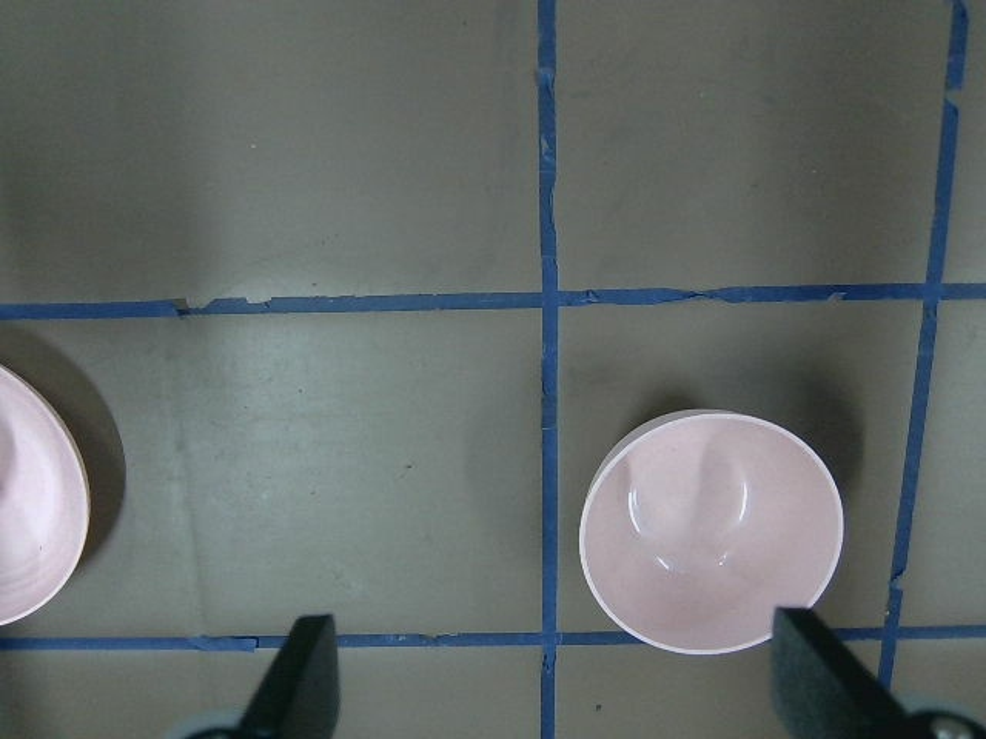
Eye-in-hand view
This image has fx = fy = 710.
How far must you still advance to be level with the bowl near (710, 530)? I need it in m. Roughly is fine.
0.31
Sideways distance, fingertips to the bowl near (710, 530)? I need it in m. Roughly is fine. Positive means left.
-0.13
